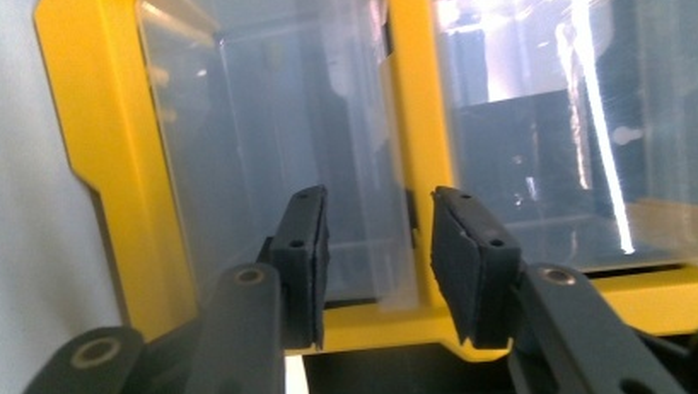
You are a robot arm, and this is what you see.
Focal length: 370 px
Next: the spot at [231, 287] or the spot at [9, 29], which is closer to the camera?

the spot at [231, 287]

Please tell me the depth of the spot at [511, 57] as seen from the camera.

4.9 inches

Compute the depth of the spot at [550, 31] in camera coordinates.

4.8 inches

